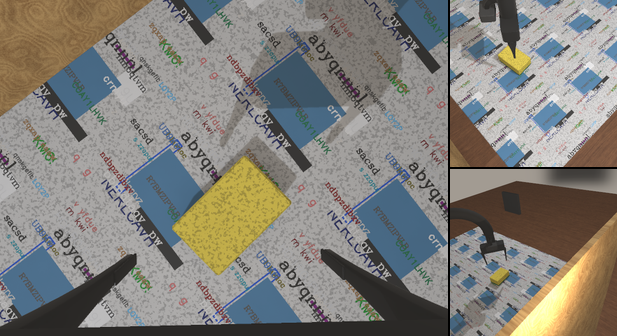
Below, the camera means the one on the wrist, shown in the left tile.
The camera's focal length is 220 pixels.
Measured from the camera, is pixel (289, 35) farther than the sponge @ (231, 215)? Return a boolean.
True

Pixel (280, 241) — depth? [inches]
Estimated at 9.8 inches.

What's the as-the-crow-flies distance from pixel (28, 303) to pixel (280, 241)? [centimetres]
Approximately 30.2 centimetres.

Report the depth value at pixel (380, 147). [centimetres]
It's roughly 25.0 centimetres from the lens.

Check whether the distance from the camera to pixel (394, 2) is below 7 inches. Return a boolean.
False

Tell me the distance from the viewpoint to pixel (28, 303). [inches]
Around 9.9 inches.

